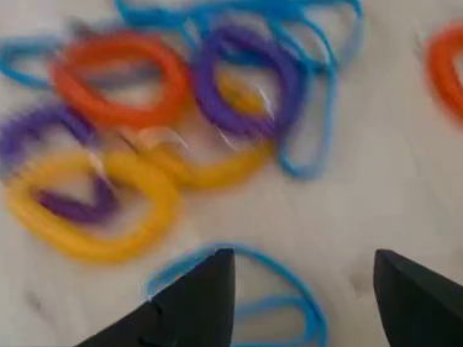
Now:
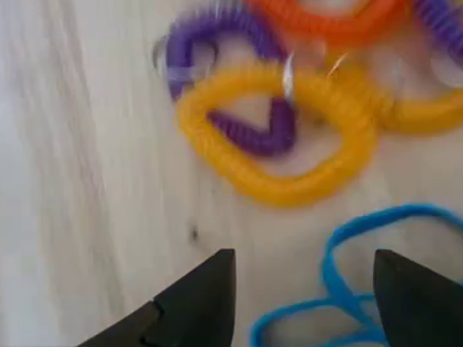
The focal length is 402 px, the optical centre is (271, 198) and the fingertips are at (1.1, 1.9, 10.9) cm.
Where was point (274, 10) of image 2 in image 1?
[84, 104]
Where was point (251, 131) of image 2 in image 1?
[76, 204]
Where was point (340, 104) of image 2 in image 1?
[146, 174]
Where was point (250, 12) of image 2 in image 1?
[65, 108]
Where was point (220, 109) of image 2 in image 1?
[46, 188]
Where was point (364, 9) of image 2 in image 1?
[157, 100]
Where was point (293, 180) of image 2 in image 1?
[117, 241]
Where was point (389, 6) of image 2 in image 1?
[176, 97]
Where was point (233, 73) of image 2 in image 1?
[56, 158]
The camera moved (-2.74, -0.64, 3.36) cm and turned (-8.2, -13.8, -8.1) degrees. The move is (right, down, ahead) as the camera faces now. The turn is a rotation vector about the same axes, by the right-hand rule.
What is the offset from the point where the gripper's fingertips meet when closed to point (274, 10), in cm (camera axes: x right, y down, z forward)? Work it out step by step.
Match in image 1: (84, 104)
Lens distortion: small
Without the rotation = (84, 104) rotated by (8.2, 13.8, 8.1) degrees = (204, 32)
Disparity in x = 204 − 274 = -70 px
Pixels from centre = 204 − 271 = -67 px
Depth = (focal length × move right − pixels from centre × move ahead) ÷ disparity = (402 × (-2.74) − (-67) × 3.36) ÷ (-70) = (-1101.48 − (-225.12)) ÷ (-70) = -876.36 ÷ (-70) = 12.5 cm
Right of the camera = (x − centre x) × depth ÷ focal length = (274 − 271) × 12.5 ÷ 402 = 0.1 cm
Down from the camera = (y − centre y) × depth ÷ focal length = (10 − 198) × 12.5 ÷ 402 = -5.8 cm
Offset = (right, down, depth) − fingertips = (0.1, -5.8, 12.5) − (1.1, 1.9, 10.9) = (-1.0, -7.7, 1.6) cm
Is that point where the fingertips would close? no
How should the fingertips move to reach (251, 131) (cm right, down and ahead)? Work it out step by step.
Match in image 1: (76, 204)
Lens distortion: small
Without the rotation = (76, 204) rotated by (8.2, 13.8, 8.1) degrees = (188, 129)
Disparity in x = 188 − 251 = -63 px
Pixels from centre = 188 − 271 = -83 px
Depth = (focal length × move right − pixels from centre × move ahead) ÷ disparity = (402 × (-2.74) − (-83) × 3.36) ÷ (-63) = (-1101.48 − (-278.88)) ÷ (-63) = -822.6 ÷ (-63) = 13.1 cm
Right of the camera = (x − centre x) × depth ÷ focal length = (251 − 271) × 13.1 ÷ 402 = -0.7 cm
Down from the camera = (y − centre y) × depth ÷ focal length = (131 − 198) × 13.1 ÷ 402 = -2.2 cm
Offset = (right, down, depth) − fingertips = (-0.7, -2.2, 13.1) − (1.1, 1.9, 10.9) = (-1.8, -4.1, 2.2) cm
Is that point where the fingertips would close? no
